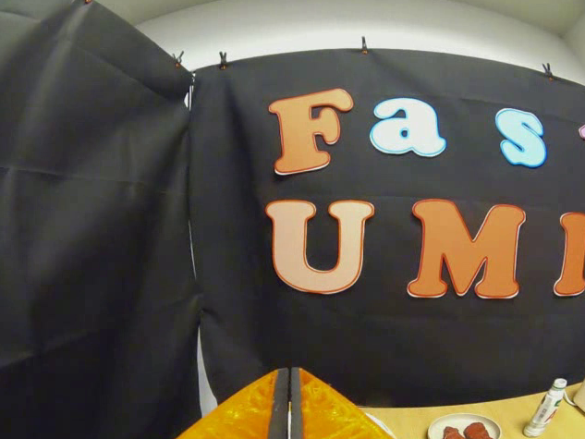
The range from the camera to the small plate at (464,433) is seventeen inches.
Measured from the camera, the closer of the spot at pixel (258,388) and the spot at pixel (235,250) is the spot at pixel (258,388).
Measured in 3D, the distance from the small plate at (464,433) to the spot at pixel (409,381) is twelve inches.
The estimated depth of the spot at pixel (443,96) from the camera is thirty-two inches.
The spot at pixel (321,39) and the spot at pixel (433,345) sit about fifty-one inches from each other.
